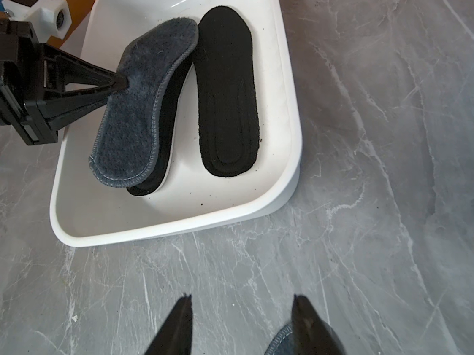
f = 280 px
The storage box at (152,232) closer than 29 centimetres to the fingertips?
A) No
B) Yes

B

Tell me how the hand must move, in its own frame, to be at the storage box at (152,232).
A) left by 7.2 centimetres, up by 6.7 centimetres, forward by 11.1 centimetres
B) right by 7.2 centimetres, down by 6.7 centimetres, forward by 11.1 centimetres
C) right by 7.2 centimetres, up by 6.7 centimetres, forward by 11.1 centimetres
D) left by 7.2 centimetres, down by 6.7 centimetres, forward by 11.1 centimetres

D

